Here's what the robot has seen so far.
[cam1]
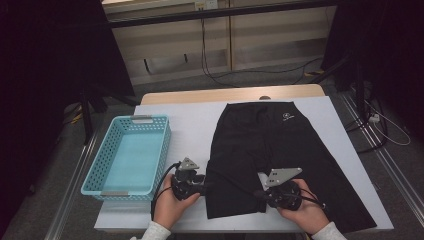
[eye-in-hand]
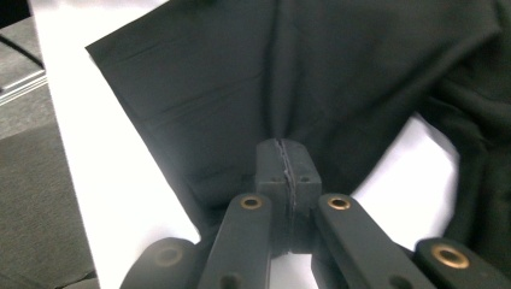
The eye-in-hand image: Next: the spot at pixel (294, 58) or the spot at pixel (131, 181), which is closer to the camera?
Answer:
The spot at pixel (131, 181)
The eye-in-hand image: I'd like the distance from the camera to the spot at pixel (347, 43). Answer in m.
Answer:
About 0.16 meters
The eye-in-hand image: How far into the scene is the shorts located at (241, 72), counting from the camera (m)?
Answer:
About 0.16 meters
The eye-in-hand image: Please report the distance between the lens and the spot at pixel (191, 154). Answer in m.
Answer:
About 0.12 meters
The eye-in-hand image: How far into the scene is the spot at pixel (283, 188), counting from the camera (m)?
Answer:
About 0.08 meters
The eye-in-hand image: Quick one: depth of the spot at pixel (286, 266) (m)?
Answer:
About 0.11 meters
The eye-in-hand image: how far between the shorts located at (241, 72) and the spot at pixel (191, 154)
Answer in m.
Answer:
About 0.06 meters
